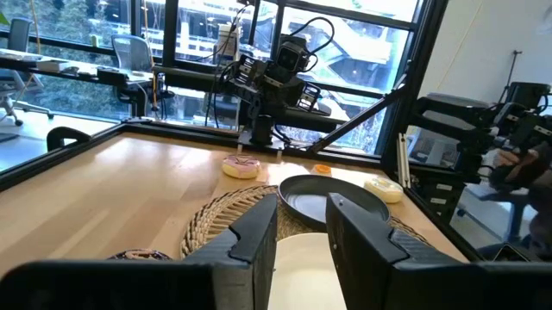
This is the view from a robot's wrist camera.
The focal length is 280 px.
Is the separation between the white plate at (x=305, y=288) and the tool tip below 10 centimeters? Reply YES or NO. NO.
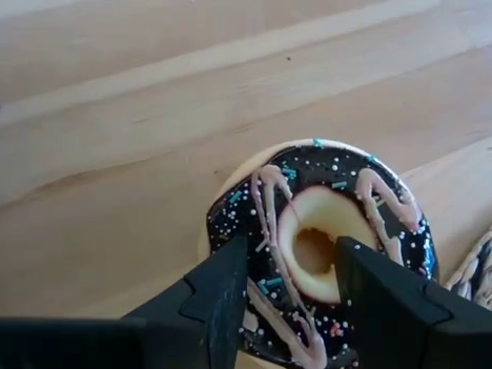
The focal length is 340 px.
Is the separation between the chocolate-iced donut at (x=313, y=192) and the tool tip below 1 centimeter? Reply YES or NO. NO.
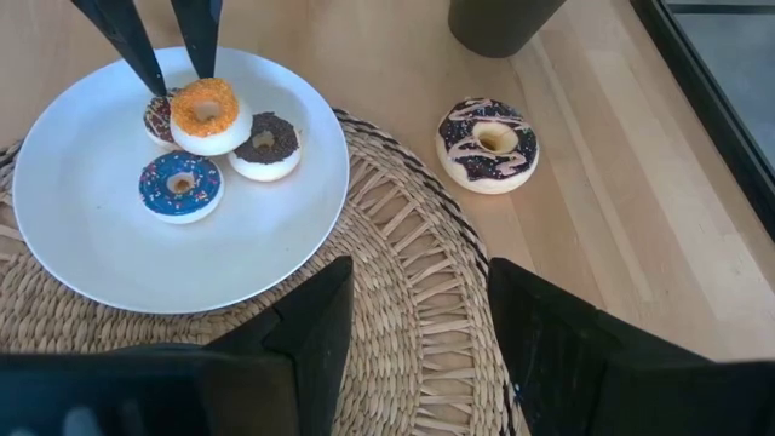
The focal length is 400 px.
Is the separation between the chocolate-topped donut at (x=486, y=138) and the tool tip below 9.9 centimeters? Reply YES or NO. NO.
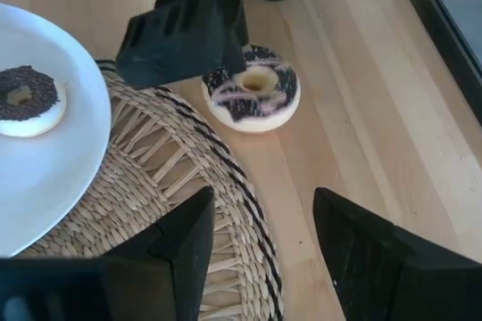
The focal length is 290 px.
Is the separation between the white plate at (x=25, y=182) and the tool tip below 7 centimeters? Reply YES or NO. NO.
